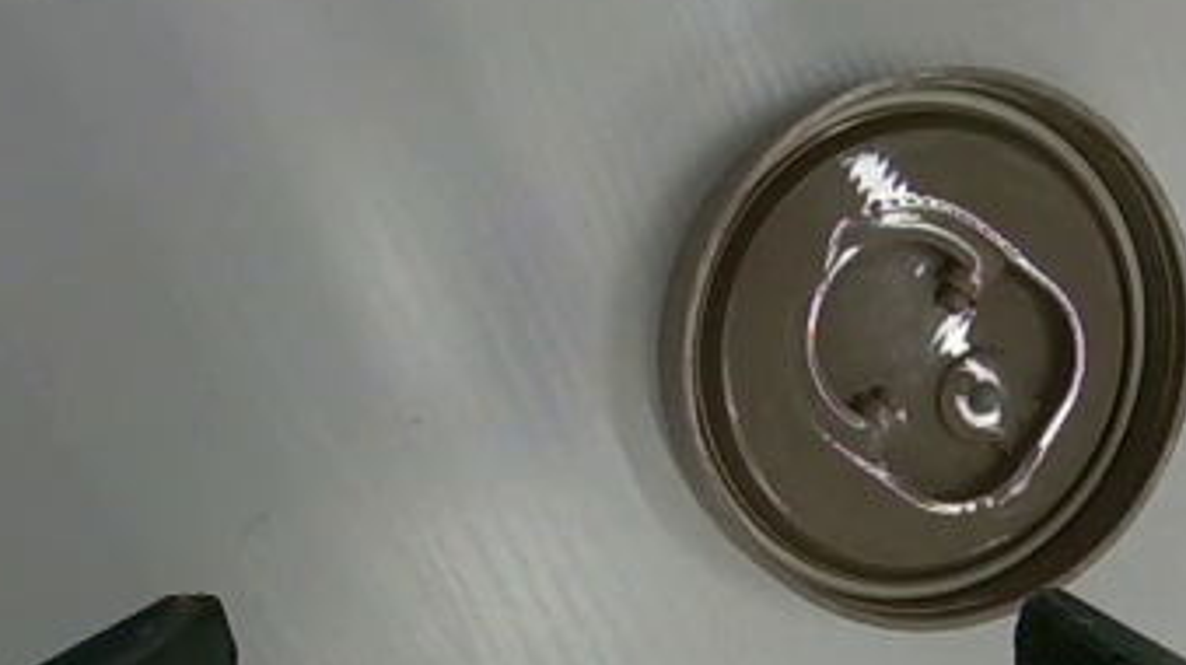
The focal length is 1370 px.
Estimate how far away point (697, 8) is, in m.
0.272
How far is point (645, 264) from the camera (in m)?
0.278
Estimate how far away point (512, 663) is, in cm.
28.7
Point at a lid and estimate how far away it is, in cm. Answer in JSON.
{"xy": [928, 302], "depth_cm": 29.1}
